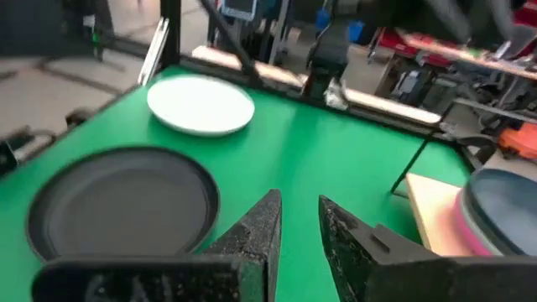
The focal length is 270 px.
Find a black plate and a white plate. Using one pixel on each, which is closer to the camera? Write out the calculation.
Black plate: pixel (129, 204), depth ≈ 32.0 cm
White plate: pixel (196, 103), depth ≈ 53.2 cm
Depths: 32.0 < 53.2
Closer to the camera: black plate
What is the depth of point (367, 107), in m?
0.674
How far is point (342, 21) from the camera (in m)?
0.542
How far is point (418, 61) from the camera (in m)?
2.661
